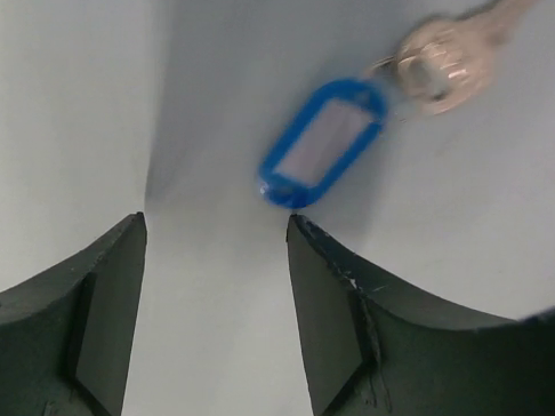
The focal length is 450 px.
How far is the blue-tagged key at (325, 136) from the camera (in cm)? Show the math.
Actual size ≈ 4.8 cm
Edge pixels: (271, 201), (371, 84)
Size in the image = √((371 − 271)² + (201 − 84)²) = 154 px
Distance from the camera = focal length × actual size / size in the image = 450 × 4.8 / 154 = 14.0 cm
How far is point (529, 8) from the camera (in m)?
0.110
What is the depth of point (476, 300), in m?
0.159
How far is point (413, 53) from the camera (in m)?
0.119
